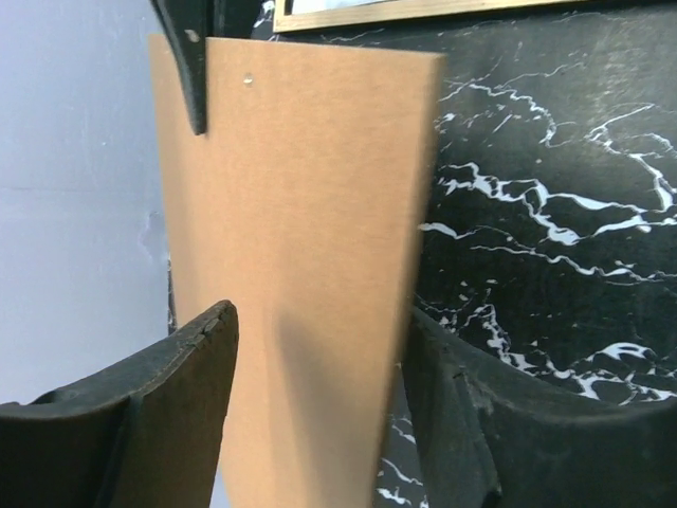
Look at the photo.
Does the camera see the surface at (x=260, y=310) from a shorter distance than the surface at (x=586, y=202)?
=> Yep
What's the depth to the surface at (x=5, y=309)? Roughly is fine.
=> Approx. 20 inches
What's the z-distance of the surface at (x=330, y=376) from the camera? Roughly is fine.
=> Approx. 5 inches
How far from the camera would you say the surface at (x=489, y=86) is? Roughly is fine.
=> Approx. 14 inches
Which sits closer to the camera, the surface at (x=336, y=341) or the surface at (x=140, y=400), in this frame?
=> The surface at (x=140, y=400)
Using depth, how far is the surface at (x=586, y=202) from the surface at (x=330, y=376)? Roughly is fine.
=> Approx. 11 inches
